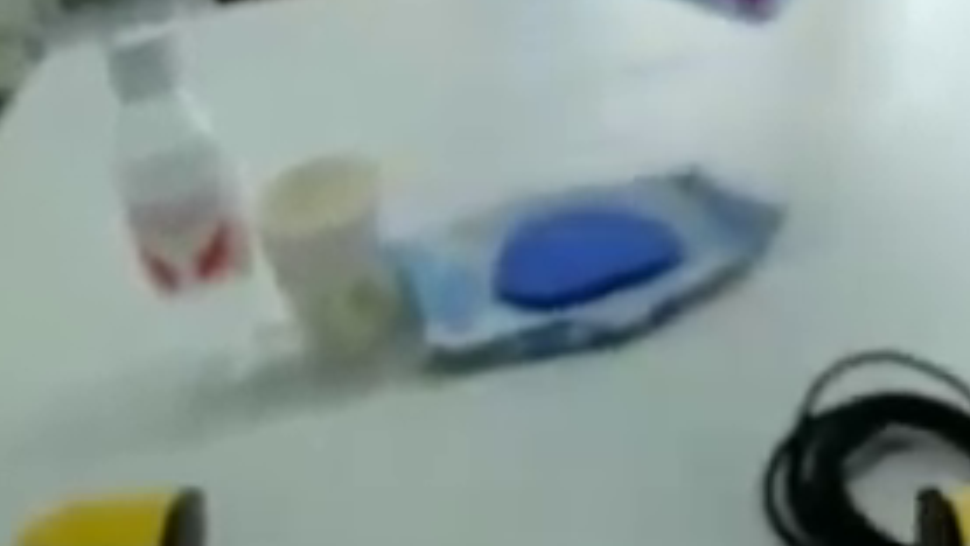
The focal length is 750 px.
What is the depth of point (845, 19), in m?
0.857
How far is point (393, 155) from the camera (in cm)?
56.5
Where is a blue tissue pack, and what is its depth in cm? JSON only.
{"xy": [642, 250], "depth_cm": 41.9}
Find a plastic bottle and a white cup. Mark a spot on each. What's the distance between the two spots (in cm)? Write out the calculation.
Plastic bottle: pixel (176, 173), depth ≈ 29.3 cm
White cup: pixel (316, 208), depth ≈ 34.1 cm
Gap in the image plane ≈ 5.3 cm
Depth gap = 34.1 − 29.3 = 4.8 cm
Total distance = √(gap in the image plane² + depth gap²) = √(5.3² + 4.8²) = 7.2 cm
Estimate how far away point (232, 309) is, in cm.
39.8
